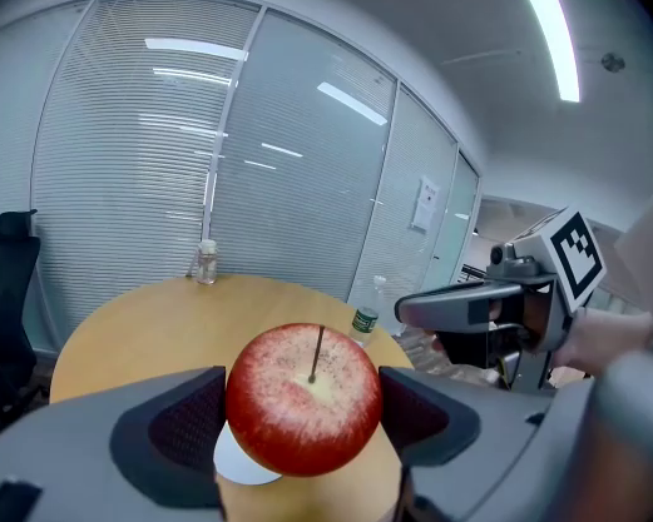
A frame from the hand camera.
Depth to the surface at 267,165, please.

923 millimetres

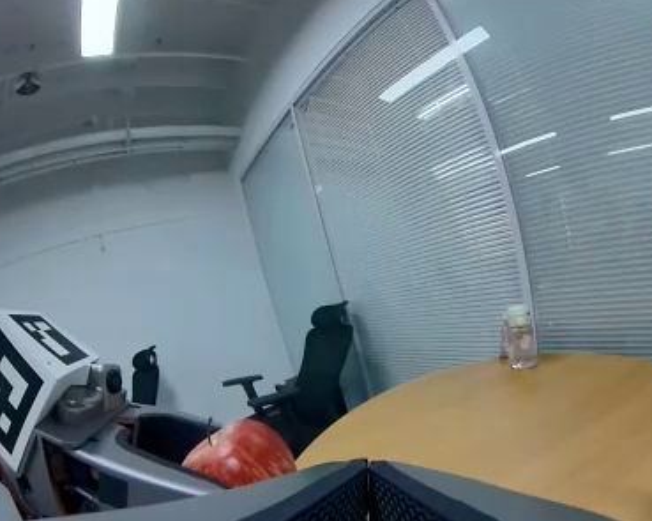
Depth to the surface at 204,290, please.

2300 millimetres

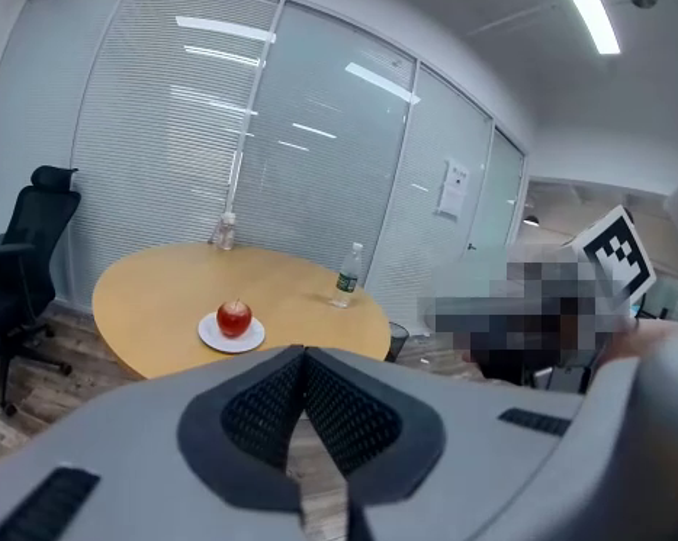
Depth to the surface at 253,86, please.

920 millimetres

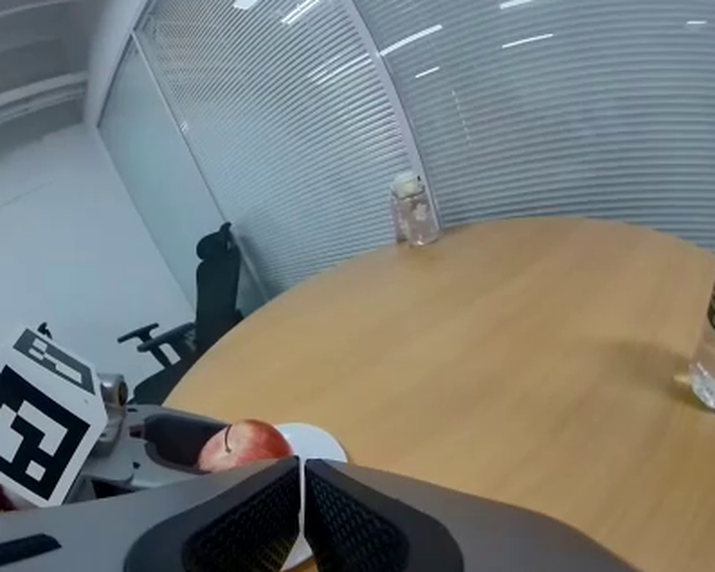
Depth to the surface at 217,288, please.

1233 millimetres

